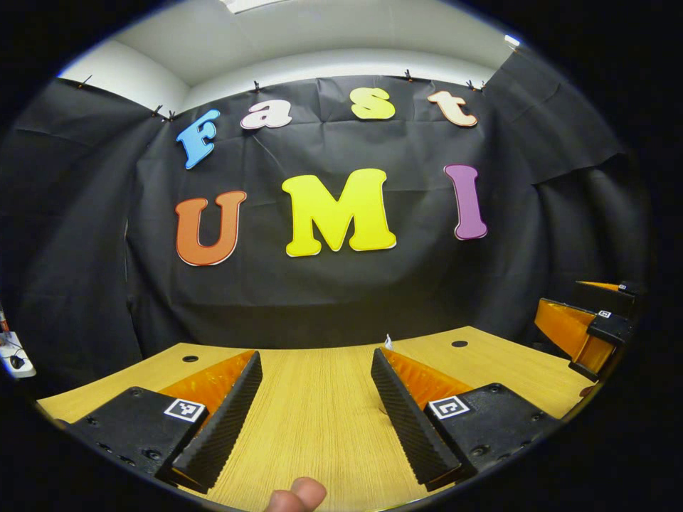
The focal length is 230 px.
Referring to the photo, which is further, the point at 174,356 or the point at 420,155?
the point at 420,155

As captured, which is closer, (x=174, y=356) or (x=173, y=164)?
(x=174, y=356)

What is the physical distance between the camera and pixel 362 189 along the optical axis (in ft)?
2.047

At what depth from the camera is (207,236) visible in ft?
1.918

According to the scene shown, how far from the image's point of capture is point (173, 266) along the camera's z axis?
22.00 inches

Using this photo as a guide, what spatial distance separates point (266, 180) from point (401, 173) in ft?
1.342

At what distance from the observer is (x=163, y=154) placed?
1.925 feet

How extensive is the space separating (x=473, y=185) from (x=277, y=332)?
2.548 ft

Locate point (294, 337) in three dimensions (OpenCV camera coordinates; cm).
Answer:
(-12.3, 24.8, 56.5)

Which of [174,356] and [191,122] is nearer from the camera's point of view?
[174,356]

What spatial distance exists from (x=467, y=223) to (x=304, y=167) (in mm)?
521

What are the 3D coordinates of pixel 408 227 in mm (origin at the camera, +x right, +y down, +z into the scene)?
(193, -91, 628)

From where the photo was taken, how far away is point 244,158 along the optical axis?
0.622 metres

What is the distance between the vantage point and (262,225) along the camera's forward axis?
1.969ft

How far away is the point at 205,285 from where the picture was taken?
0.562m

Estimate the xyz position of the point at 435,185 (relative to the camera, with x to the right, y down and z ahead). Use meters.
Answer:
(0.302, -0.250, 0.647)

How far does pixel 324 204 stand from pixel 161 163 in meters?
0.658

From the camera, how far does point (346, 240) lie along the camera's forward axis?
608mm

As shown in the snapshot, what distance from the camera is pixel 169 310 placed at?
53.7 centimetres

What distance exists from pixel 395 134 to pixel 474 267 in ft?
1.795

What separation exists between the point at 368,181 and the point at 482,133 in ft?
1.704
